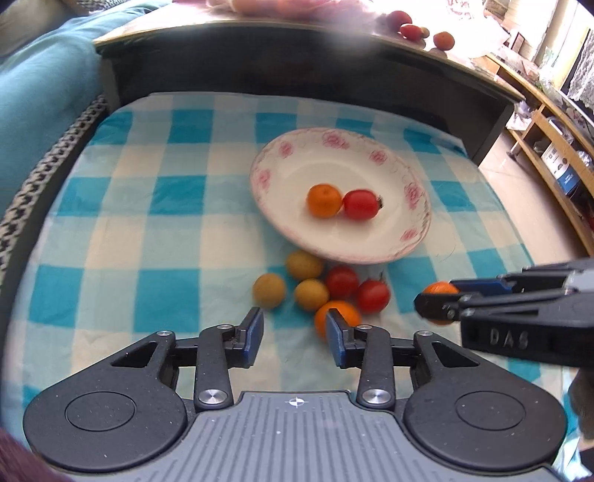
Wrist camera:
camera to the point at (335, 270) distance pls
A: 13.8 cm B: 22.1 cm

B

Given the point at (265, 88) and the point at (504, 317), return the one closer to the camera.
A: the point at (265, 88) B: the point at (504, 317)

B

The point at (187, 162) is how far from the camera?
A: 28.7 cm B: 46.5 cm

A

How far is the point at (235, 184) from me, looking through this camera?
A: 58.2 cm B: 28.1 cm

B

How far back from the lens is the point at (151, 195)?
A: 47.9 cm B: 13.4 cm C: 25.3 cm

C

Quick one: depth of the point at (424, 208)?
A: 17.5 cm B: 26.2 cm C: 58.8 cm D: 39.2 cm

B

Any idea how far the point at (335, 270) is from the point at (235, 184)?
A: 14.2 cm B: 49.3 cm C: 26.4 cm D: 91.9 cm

A

